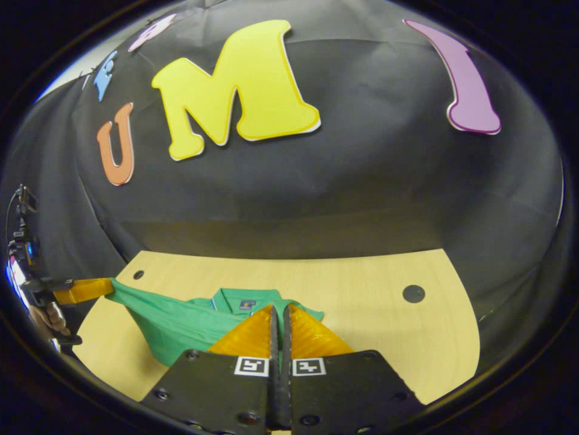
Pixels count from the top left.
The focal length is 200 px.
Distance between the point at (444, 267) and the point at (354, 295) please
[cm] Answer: 26 cm
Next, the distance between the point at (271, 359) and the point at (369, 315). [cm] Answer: 33 cm
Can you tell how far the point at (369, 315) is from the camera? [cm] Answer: 31 cm
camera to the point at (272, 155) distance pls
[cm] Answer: 32 cm
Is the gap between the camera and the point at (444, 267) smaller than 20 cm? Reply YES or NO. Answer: NO
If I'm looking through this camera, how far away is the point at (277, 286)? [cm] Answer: 43 cm
